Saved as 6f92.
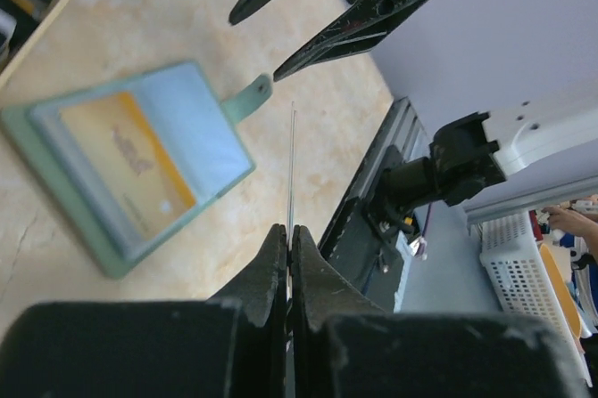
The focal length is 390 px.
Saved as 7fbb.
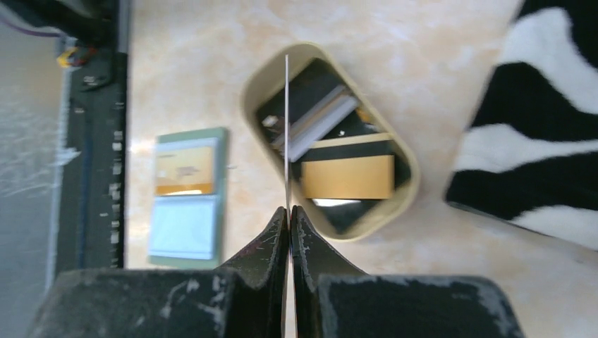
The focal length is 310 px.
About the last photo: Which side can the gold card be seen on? left
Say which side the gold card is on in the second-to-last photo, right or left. left
